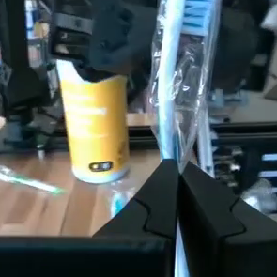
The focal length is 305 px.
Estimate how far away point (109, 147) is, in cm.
52.4
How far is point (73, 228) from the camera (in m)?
0.453
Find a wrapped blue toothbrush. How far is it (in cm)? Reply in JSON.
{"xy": [182, 58], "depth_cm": 10.9}
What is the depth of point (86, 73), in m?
0.237
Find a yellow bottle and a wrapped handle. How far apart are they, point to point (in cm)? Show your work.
Yellow bottle: pixel (93, 123), depth ≈ 49.3 cm
Wrapped handle: pixel (173, 145), depth ≈ 11.1 cm
Gap across the image ≈ 9.6 cm
Depth gap = 49.3 - 11.1 = 38.2 cm
Straight-line distance = √(gap across the image² + depth gap²) = √(9.6² + 38.2²) = 39.4 cm
